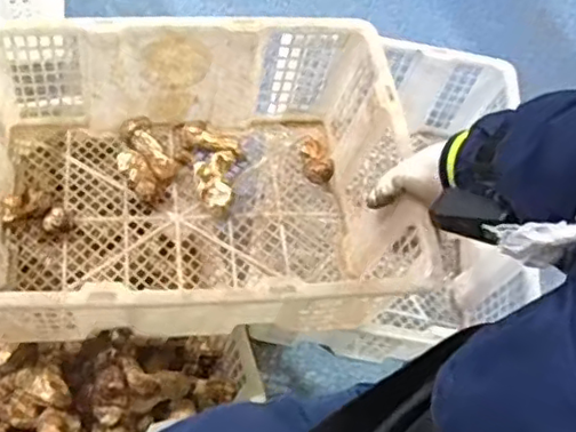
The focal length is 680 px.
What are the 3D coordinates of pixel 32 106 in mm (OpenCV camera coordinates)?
(-325, -140, 829)

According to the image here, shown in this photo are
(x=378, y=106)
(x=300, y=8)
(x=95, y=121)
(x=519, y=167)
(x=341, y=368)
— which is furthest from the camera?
(x=300, y=8)

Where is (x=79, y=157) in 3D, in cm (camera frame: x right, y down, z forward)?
(-26.5, -7.5, 83.4)

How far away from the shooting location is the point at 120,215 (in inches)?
31.51

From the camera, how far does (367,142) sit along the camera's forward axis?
80.2 centimetres

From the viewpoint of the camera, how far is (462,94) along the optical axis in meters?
1.11

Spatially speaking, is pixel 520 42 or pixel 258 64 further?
pixel 520 42

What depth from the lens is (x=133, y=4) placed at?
1.22 meters

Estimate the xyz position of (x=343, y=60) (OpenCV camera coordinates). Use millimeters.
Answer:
(64, -188, 836)

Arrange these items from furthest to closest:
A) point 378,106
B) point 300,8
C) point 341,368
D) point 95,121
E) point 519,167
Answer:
1. point 300,8
2. point 341,368
3. point 95,121
4. point 378,106
5. point 519,167

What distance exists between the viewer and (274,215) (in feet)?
2.76

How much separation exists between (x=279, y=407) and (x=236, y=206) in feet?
1.29

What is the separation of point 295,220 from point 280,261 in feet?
0.20

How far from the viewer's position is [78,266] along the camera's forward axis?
75.7 cm

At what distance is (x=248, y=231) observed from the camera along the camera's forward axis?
82.4 cm

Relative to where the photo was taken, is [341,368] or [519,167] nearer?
[519,167]

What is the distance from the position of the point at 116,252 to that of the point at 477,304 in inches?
19.80

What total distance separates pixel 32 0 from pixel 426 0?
2.685ft

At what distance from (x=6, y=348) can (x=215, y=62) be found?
41.5cm

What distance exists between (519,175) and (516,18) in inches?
37.34

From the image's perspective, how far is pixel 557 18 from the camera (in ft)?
4.49

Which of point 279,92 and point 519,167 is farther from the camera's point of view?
point 279,92

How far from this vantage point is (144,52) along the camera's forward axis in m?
0.78
